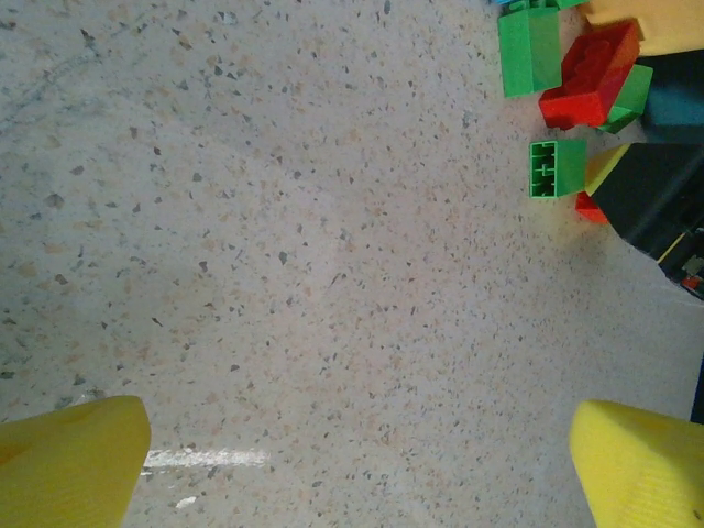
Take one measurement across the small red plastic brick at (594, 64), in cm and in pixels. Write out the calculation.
Actual size ≈ 6.6 cm
Edge pixels: (563, 129), (614, 26)
Size in the image = √((614 - 563)² + (129 - 26)²) = 115 px
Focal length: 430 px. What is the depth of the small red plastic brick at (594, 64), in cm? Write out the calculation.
Depth = focal length × actual size / size in the image = 430 × 6.6 / 115 = 24.7 cm
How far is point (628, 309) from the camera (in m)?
0.386
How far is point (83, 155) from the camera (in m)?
0.107
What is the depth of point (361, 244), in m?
0.170
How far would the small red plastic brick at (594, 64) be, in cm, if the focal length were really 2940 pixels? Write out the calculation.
Depth = focal length × actual size / size in the image = 2940 × 6.6 / 115 = 168.7 cm
